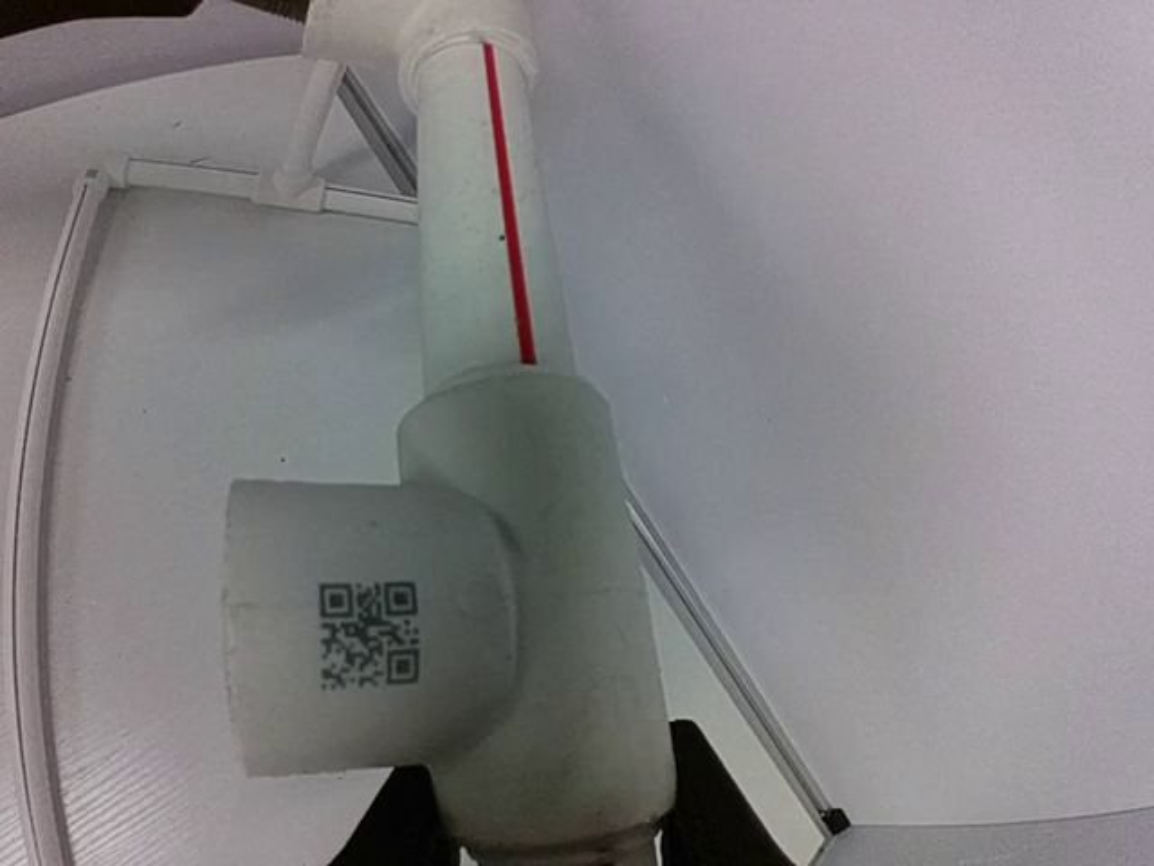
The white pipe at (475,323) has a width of 2 centimetres.
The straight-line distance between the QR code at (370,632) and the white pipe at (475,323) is 5 centimetres.
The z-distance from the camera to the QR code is 6 centimetres.
